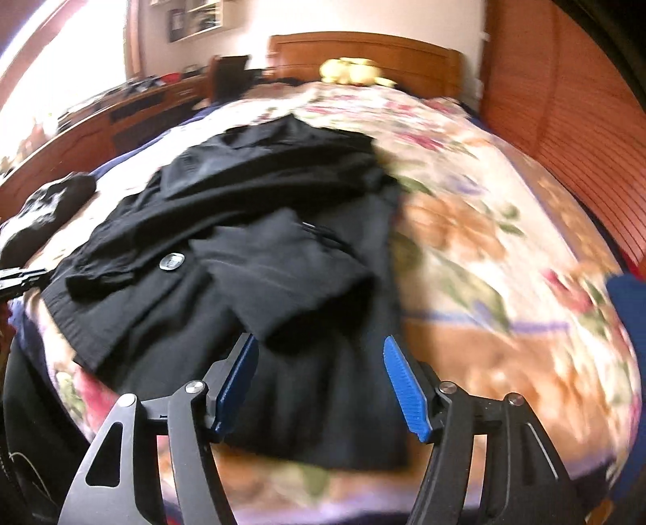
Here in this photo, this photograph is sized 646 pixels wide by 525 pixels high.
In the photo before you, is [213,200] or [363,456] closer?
[363,456]

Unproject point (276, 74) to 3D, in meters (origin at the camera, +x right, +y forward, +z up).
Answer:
(-0.350, 1.410, 1.503)

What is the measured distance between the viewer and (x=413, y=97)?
3.522ft

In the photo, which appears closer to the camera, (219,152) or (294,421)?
(294,421)

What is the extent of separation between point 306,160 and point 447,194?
0.211 metres

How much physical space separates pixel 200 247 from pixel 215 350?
0.100 meters

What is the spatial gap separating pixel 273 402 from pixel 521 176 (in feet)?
1.946

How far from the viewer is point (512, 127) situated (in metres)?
0.804

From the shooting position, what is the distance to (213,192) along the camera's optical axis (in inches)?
9.51

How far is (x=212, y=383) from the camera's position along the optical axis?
0.235 ft

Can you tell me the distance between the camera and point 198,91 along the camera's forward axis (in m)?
1.343

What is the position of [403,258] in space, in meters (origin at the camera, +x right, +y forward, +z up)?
(0.071, 0.214, 0.014)

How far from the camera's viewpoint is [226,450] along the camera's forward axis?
0.336 ft

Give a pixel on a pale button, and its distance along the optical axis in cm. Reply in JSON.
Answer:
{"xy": [173, 261], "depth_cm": 18.7}

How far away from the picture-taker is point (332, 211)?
0.259 m

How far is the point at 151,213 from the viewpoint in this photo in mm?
213

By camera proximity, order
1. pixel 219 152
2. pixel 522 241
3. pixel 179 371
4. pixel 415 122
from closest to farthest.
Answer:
1. pixel 179 371
2. pixel 522 241
3. pixel 219 152
4. pixel 415 122
